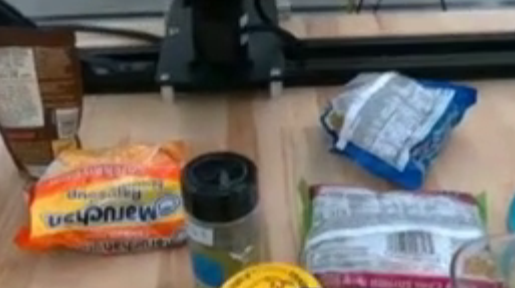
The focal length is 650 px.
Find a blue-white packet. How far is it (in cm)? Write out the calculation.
Location: (395, 123)
Endpoints: (347, 82), (444, 145)
Span in pixels = √((444 - 347)² + (145 - 82)²) = 116 px
True span ≈ 9.8 cm
Depth = focal length × true span / span in pixels = 650 × 9.8 / 116 = 54.9 cm
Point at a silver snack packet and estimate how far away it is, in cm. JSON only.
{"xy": [391, 227], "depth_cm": 42.5}
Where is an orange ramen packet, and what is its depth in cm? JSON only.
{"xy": [107, 201], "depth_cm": 47.0}
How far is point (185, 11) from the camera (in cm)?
75.6
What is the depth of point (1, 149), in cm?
58.6
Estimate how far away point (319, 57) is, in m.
0.69
